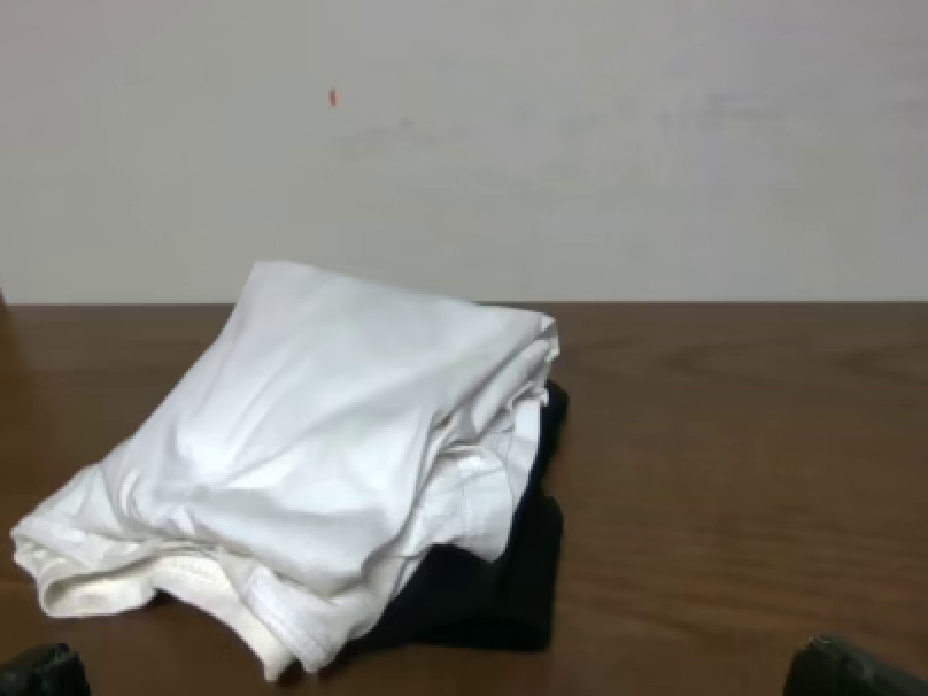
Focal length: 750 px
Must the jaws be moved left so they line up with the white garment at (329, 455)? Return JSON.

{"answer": true}

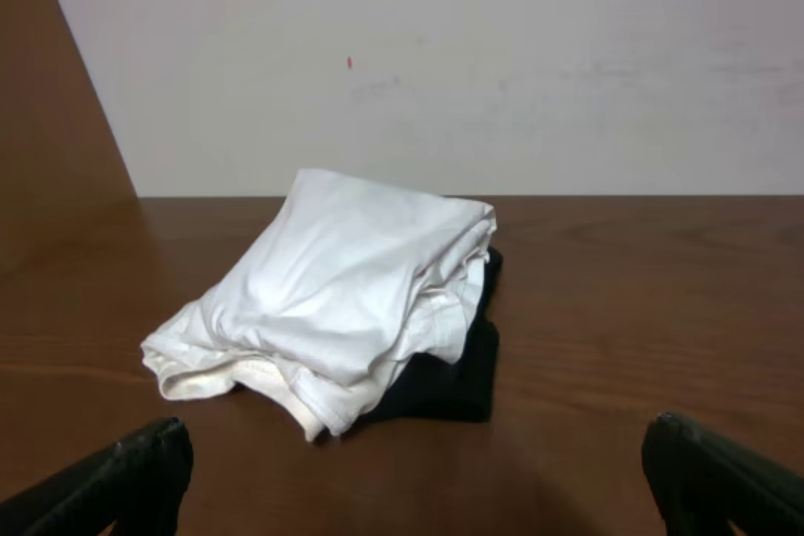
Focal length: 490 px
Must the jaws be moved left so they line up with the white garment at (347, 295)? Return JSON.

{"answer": true}

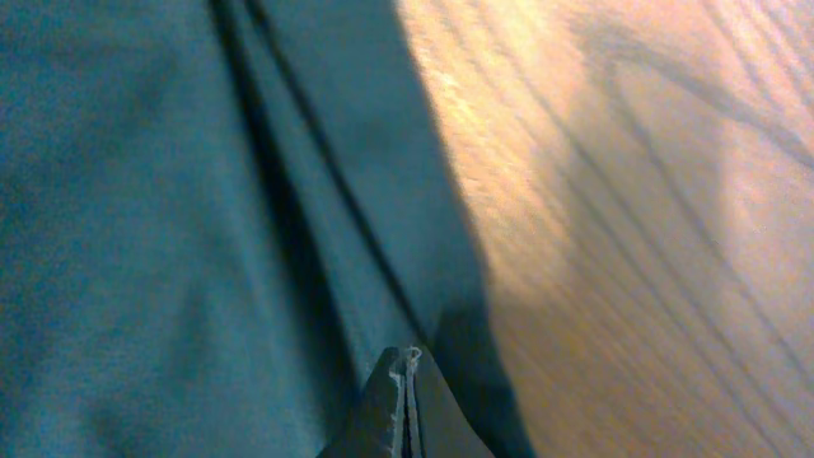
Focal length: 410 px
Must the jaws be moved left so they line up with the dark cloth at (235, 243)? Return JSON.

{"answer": true}

